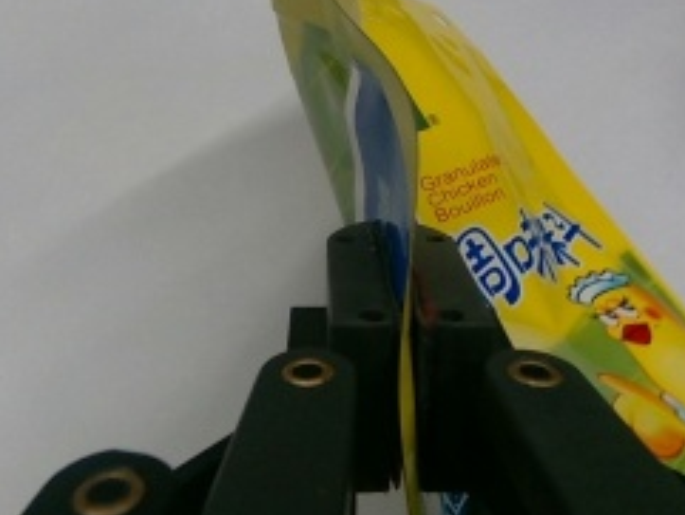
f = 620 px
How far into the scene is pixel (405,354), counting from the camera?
About 8.3 cm

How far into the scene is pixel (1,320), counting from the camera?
About 18.0 cm

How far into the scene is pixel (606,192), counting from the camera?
About 20.8 cm

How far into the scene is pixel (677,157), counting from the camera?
About 21.6 cm

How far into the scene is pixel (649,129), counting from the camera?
About 22.4 cm

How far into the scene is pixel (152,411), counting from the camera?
About 16.7 cm

